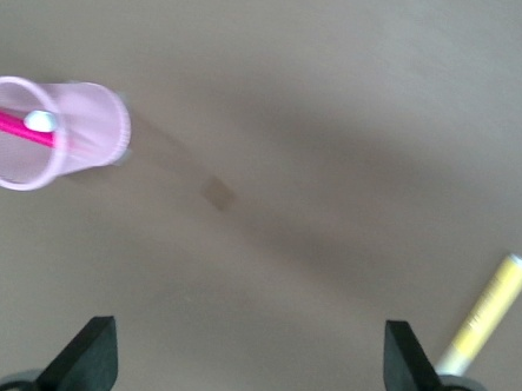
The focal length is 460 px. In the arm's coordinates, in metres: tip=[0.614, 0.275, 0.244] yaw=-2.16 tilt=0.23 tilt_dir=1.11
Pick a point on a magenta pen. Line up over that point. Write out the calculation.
Magenta pen: pixel (5, 121)
Going straight down, the gripper lands at: (334, 188)
Error right in the image ~ -0.241 m
Error up in the image ~ 0.065 m
Image right, in the arm's axes = (cos(yaw), sin(yaw)) = (cos(-2.16), sin(-2.16)) = (-0.556, -0.831)
Image up, in the arm's axes = (-sin(yaw), cos(yaw)) = (0.831, -0.556)
Move = error right * image right + error up * image up = -0.241 * (-0.556, -0.831) + 0.065 * (0.831, -0.556) = (0.188, 0.164) m
Goal = tip + move = (0.614, 0.275) + (0.188, 0.164) = (0.802, 0.439) m
Distance to move = sqrt(0.188**2 + 0.164**2) = 0.249 m
Lined up already (within 0.02 m)? 0.249 >= 0.02, so no
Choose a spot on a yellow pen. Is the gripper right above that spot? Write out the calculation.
Yellow pen: pixel (483, 313)
Going straight down, the gripper lands at: (334, 188)
Error right in the image ~ 0.129 m
Error up in the image ~ -0.107 m
Image right, in the arm's axes = (cos(yaw), sin(yaw)) = (cos(-2.16), sin(-2.16)) = (-0.556, -0.831)
Image up, in the arm's axes = (-sin(yaw), cos(yaw)) = (0.831, -0.556)
Move = error right * image right + error up * image up = 0.129 * (-0.556, -0.831) + (-0.107) * (0.831, -0.556) = (-0.161, -0.048) m
Goal = tip + move = (0.614, 0.275) + (-0.161, -0.048) = (0.453, 0.227) m
Distance to move = sqrt((-0.161)**2 + (-0.048)**2) = 0.168 m
Lined up (within 0.02 m)? 0.168 >= 0.02, so no
